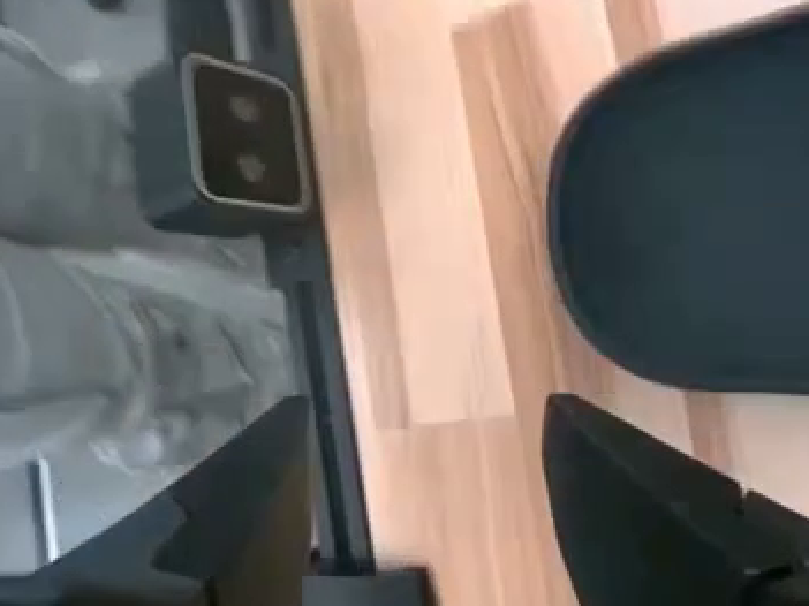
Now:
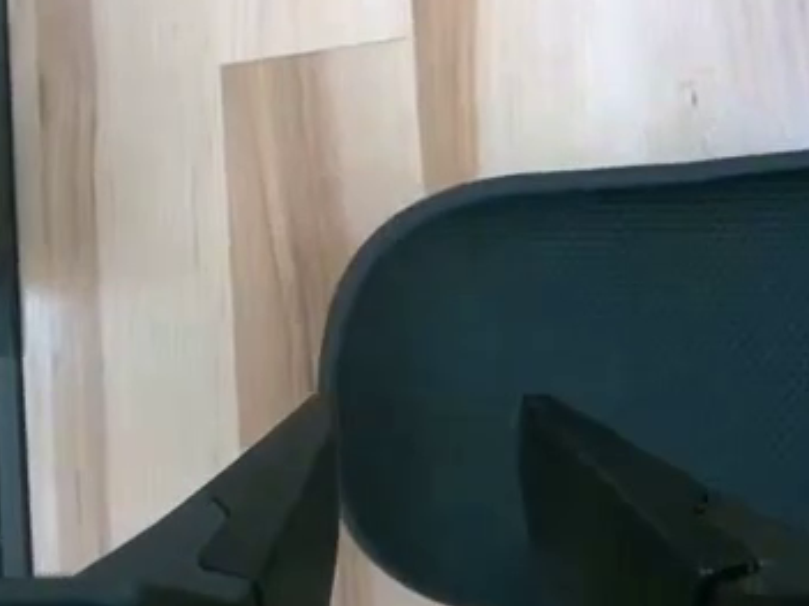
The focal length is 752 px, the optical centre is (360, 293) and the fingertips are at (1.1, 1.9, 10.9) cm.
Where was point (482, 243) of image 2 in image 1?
[666, 101]
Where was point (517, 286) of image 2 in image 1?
[700, 129]
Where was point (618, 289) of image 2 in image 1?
[789, 113]
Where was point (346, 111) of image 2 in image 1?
[551, 40]
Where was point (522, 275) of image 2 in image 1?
[702, 119]
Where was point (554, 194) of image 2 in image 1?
[721, 51]
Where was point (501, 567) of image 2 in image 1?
[716, 359]
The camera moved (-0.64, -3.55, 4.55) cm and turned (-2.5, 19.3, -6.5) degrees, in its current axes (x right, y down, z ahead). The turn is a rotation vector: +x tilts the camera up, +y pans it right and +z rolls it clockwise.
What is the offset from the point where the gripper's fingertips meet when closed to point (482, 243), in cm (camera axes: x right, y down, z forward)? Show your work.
Same point in image 1: (666, 101)
Lens distortion: small
Corrected for the turn = (666, 101) rotated by (2.5, -19.3, 6.5) degrees = (419, 102)
Disparity in y = 102 - 243 = -141 px
Pixels from centre = 102 - 293 = -191 px
Depth = (focal length · move down - pixels from centre · move ahead) / disparity = (752 · (-3.55) - (-191) · 4.55) / (-141) = (-2669.6 - (-869.05)) / (-141) = -1800.55 / (-141) = 12.8 cm
Right of the camera = (x - centre x) · depth / focal length = (482 - 360) · 12.8 / 752 = 2.1 cm
Down from the camera = (y - centre y) · depth / focal length = (243 - 293) · 12.8 / 752 = -0.9 cm
Offset = (right, down, depth) - fingertips = (2.1, -0.9, 12.8) - (1.1, 1.9, 10.9) = (1.0, -2.8, 1.9) cm
If I closed now, would that point be between the fingertips? no
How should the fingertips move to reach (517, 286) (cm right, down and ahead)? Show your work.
Same point in image 1: (700, 129)
Lens distortion: small
Corrected for the turn = (700, 129) rotated by (2.5, -19.3, 6.5) degrees = (445, 133)
Disparity in y = 133 - 286 = -153 px
Pixels from centre = 133 - 293 = -160 px
Depth = (focal length · move down - pixels from centre · move ahead) / disparity = (752 · (-3.55) - (-160) · 4.55) / (-153) = (-2669.6 - (-728)) / (-153) = -1941.6 / (-153) = 12.7 cm
Right of the camera = (x - centre x) · depth / focal length = (517 - 360) · 12.7 / 752 = 2.7 cm
Down from the camera = (y - centre y) · depth / focal length = (286 - 293) · 12.7 / 752 = -0.1 cm
Offset = (right, down, depth) - fingertips = (2.7, -0.1, 12.7) - (1.1, 1.9, 10.9) = (1.6, -2.0, 1.8) cm
If I closed now, would that point be between the fingertips? no
